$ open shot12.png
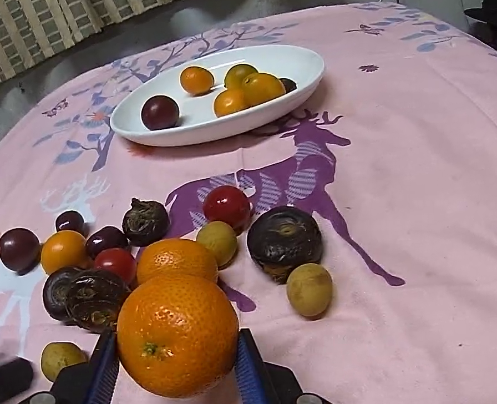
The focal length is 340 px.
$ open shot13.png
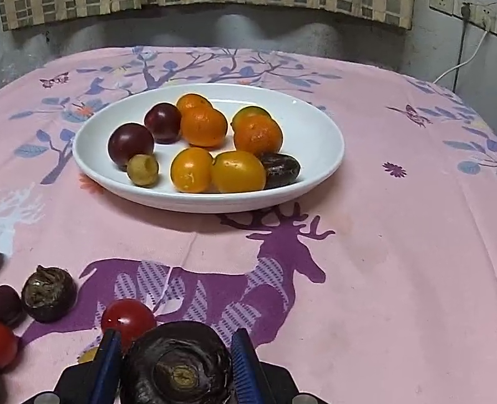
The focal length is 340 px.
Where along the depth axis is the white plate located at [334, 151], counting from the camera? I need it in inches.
Around 11.8 in

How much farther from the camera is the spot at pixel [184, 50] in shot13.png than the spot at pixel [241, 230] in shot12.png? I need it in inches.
17.1 in

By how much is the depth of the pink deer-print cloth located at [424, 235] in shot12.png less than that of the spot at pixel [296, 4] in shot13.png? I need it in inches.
27.9 in

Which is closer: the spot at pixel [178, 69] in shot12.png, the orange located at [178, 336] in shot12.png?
The orange located at [178, 336] in shot12.png

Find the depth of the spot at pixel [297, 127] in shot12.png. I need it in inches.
Around 12.3 in

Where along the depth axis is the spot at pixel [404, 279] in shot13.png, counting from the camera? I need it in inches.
Around 8.6 in

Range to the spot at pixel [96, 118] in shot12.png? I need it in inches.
Around 18.9 in

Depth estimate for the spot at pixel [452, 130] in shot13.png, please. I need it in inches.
Around 17.5 in

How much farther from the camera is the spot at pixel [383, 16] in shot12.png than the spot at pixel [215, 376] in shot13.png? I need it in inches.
18.5 in

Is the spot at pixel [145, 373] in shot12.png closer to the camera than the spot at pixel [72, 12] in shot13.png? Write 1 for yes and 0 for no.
1

